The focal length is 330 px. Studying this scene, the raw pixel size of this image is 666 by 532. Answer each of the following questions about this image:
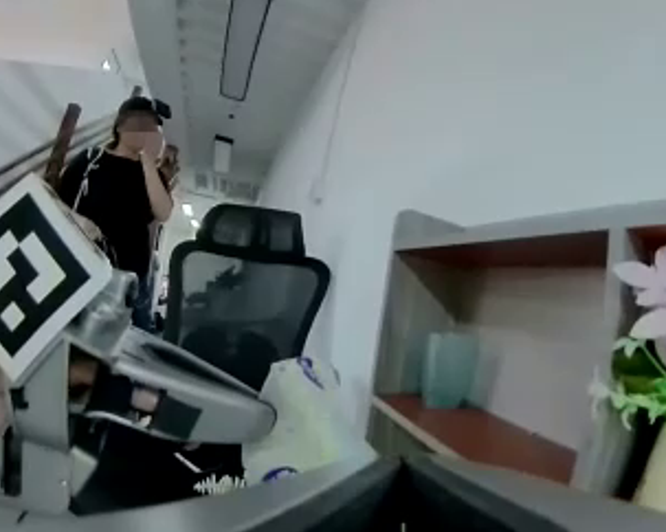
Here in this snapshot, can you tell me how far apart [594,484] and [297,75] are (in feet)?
9.709

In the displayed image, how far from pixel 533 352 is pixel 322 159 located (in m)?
1.420

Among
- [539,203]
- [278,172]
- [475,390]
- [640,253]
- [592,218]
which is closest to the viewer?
[640,253]

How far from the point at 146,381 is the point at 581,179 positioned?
448 mm

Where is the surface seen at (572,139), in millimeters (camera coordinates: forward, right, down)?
(338, 292, -167)

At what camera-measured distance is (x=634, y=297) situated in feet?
0.518

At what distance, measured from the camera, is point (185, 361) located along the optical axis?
22.3 centimetres

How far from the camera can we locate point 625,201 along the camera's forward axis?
0.263 metres

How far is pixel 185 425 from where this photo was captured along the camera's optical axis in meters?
0.164

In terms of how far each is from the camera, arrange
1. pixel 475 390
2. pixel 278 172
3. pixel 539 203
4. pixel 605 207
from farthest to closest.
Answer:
pixel 278 172 > pixel 475 390 > pixel 539 203 > pixel 605 207

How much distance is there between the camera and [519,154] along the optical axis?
0.424m

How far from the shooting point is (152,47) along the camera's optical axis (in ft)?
7.290

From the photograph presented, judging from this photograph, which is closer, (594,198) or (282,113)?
(594,198)

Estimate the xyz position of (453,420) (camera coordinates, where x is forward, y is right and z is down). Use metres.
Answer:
(0.353, 0.140, 0.187)

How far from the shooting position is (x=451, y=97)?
2.057ft

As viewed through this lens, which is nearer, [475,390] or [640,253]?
[640,253]

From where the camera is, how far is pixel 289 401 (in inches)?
8.21

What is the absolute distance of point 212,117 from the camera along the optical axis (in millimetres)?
3480

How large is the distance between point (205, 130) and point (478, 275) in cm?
411.2

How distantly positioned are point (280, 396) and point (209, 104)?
3685mm

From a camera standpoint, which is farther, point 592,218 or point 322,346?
point 322,346

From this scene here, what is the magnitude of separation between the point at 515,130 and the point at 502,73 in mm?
138

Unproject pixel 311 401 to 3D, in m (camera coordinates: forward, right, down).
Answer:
(0.205, -0.016, 0.086)
